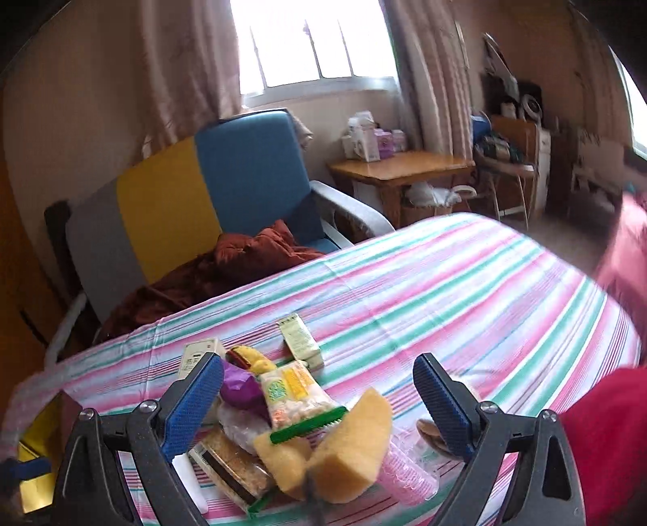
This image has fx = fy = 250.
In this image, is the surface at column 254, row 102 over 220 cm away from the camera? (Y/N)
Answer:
N
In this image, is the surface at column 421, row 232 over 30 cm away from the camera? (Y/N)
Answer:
Y
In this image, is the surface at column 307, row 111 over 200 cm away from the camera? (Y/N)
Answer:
N
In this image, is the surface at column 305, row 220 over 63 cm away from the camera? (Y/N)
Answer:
Y
